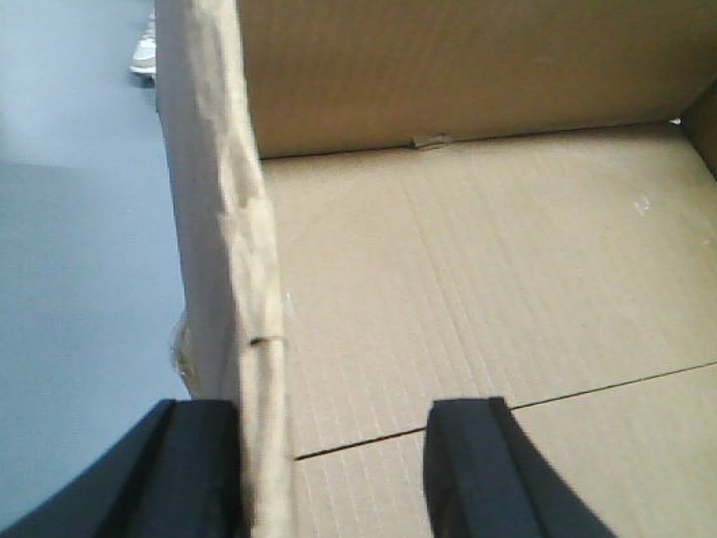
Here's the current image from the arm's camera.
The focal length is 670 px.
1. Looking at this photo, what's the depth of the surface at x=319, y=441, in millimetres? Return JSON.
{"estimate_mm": 285}
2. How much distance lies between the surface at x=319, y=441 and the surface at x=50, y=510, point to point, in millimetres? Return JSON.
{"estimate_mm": 217}
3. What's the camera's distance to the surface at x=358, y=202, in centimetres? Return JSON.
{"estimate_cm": 34.6}
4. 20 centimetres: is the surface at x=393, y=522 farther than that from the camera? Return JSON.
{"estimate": true}
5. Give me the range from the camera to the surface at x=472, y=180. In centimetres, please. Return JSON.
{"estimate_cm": 36.9}
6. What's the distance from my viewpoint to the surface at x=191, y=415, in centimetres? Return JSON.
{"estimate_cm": 9.6}
